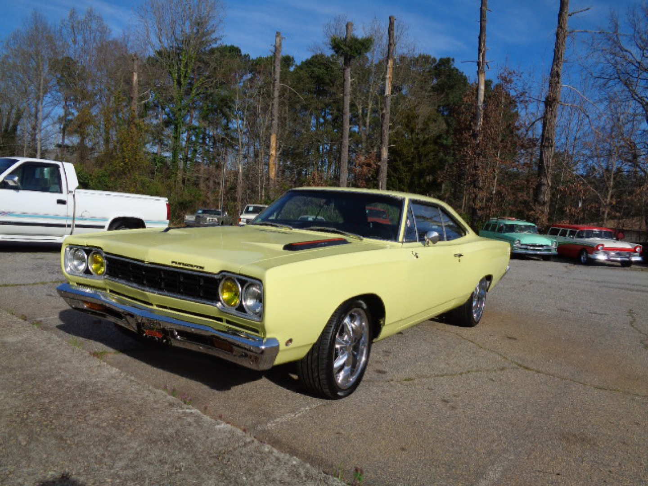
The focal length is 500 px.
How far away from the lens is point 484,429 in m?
3.21

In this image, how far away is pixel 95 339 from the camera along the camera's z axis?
172 inches

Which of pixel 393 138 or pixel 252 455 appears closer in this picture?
pixel 252 455

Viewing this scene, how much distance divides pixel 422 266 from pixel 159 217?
785cm

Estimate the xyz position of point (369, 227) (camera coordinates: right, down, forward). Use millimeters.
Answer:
(393, -131, 4352)

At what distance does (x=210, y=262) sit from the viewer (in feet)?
9.93

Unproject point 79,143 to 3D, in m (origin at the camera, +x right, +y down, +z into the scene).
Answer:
(-19.11, -7.80, 39.22)

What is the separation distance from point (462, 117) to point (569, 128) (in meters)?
12.9

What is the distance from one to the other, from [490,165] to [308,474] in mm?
25687

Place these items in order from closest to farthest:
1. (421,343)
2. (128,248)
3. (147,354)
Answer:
(128,248) < (147,354) < (421,343)

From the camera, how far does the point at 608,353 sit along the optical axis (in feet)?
17.3

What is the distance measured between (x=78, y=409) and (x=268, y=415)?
110 cm

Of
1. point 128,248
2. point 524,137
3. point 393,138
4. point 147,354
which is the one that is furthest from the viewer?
point 393,138

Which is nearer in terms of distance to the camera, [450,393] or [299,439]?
[299,439]

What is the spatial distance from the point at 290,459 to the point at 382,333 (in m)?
1.57

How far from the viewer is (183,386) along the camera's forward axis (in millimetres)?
3484

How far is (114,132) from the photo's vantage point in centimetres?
2362

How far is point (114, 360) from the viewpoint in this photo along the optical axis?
3902 mm

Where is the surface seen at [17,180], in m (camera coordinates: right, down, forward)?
(-5.57, -1.13, 9.09)

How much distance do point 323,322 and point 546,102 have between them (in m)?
21.7

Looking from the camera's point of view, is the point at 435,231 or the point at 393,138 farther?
the point at 393,138

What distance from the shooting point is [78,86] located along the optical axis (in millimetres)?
42156

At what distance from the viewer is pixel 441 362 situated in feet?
15.0
